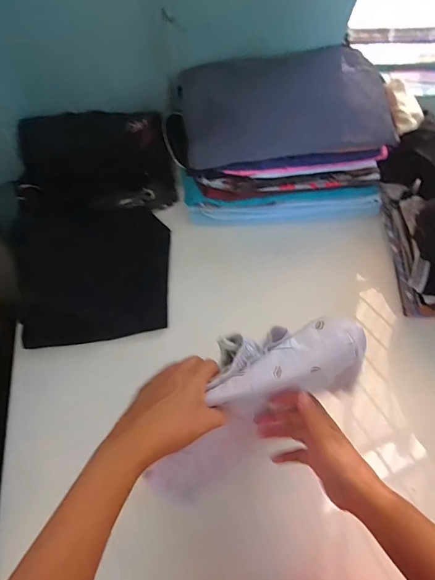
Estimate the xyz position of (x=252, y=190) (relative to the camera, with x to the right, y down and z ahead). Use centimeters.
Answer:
(5.5, -15.7, 60.6)

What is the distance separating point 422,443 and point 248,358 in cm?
32.7

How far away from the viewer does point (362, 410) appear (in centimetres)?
55.2

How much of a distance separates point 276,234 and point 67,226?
1.129ft

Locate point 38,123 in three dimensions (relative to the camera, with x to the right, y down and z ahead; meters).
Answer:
(-0.297, -0.274, 0.635)

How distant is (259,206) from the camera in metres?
0.630

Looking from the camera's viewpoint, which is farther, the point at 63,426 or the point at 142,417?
the point at 63,426

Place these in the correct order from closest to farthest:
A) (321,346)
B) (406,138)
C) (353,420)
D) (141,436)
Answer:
(141,436) < (321,346) < (353,420) < (406,138)

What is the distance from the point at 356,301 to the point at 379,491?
329 millimetres

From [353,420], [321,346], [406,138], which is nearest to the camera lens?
[321,346]

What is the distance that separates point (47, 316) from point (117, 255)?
139 millimetres

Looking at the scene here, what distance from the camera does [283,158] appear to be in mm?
591

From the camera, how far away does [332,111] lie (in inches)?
22.75

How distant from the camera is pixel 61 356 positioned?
0.571 meters

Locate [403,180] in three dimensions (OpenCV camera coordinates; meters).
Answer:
(0.352, -0.206, 0.728)

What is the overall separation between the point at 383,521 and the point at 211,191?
1.581 ft

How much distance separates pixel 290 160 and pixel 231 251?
0.578 feet

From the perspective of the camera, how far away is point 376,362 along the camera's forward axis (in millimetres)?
580

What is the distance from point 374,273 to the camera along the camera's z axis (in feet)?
2.120

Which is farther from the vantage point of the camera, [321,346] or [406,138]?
[406,138]

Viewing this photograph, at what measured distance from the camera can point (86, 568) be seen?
28.3 cm

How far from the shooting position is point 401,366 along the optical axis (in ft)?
1.903

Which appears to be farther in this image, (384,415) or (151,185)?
(151,185)
